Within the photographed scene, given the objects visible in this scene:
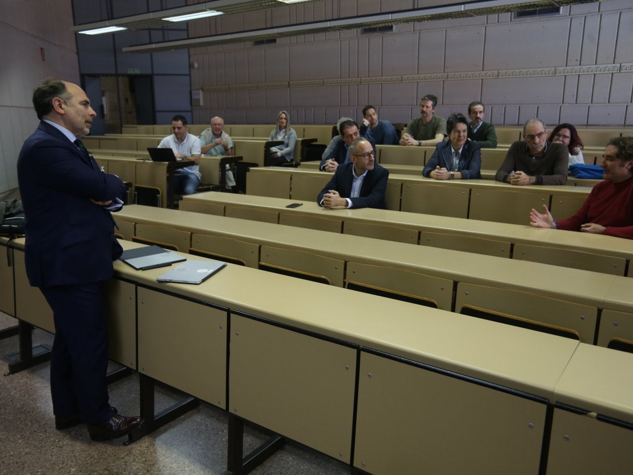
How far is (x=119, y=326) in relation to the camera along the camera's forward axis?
204 cm

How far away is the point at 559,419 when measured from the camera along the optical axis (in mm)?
1061

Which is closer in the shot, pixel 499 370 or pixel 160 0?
pixel 499 370

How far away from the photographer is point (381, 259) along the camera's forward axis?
2.11m

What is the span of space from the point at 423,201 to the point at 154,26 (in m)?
6.07

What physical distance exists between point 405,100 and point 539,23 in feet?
8.24

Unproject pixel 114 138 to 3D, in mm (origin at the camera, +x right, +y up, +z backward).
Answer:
(-4151, 2027, -9553)

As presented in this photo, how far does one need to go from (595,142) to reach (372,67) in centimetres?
447

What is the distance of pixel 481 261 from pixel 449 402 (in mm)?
1028

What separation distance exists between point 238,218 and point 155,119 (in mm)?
9987

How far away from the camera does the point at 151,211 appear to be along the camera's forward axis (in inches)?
131

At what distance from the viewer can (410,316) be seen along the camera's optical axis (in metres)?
1.50

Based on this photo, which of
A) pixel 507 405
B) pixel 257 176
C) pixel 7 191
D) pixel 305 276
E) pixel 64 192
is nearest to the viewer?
pixel 507 405

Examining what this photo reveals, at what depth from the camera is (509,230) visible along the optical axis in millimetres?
2637

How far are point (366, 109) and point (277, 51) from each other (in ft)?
17.6

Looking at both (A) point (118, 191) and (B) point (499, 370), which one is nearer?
(B) point (499, 370)

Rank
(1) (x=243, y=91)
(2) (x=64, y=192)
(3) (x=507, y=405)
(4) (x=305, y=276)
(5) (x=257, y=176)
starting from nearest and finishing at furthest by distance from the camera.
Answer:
1. (3) (x=507, y=405)
2. (2) (x=64, y=192)
3. (4) (x=305, y=276)
4. (5) (x=257, y=176)
5. (1) (x=243, y=91)

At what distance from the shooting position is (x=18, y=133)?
8.21 meters

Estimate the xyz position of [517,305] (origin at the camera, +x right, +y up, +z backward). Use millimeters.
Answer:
(732, -248, -1687)

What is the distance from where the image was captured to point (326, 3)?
9436mm

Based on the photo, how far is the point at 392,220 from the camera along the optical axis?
289 cm

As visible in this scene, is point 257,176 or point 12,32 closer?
point 257,176

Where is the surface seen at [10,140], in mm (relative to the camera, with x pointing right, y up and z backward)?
(-5179, 1645, -7881)
